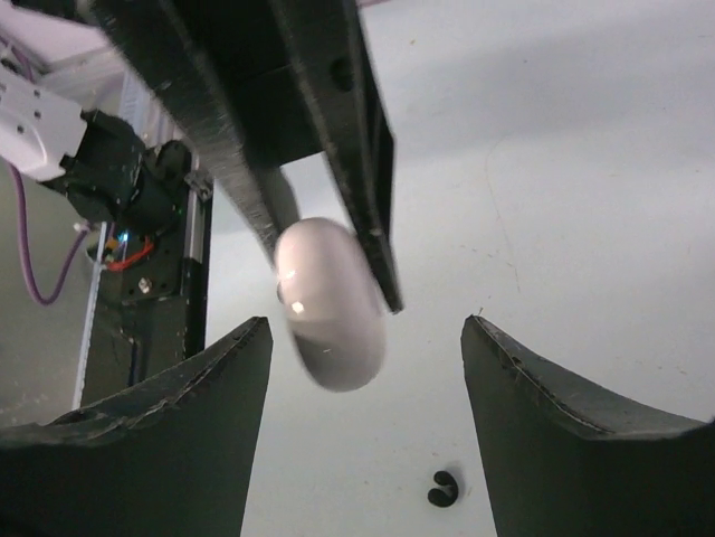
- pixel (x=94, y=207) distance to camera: 44.9 cm
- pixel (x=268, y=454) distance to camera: 43.1 cm
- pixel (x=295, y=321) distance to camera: 13.5 cm
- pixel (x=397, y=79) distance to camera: 54.4 cm
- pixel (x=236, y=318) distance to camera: 48.8 cm
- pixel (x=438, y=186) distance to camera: 48.0 cm
